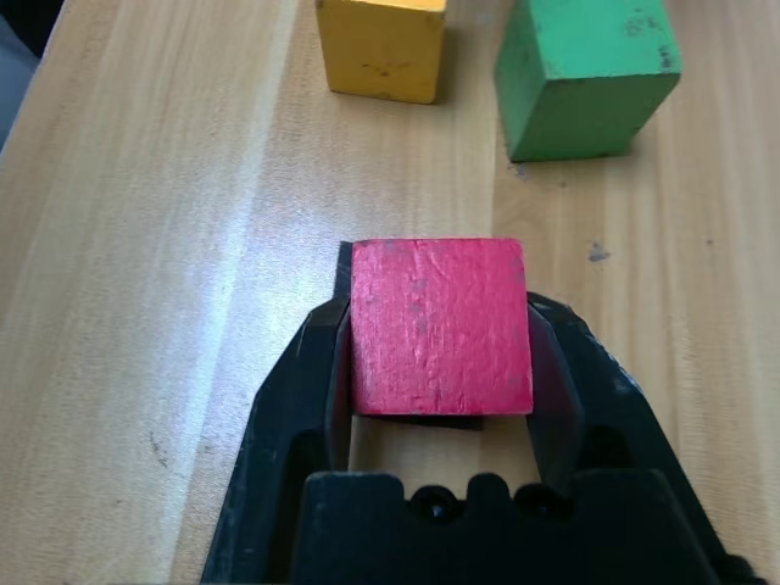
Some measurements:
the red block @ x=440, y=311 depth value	0.113m
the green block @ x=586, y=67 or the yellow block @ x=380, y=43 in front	The green block
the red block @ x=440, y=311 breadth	0.041m
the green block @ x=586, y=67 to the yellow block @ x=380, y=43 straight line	0.065m
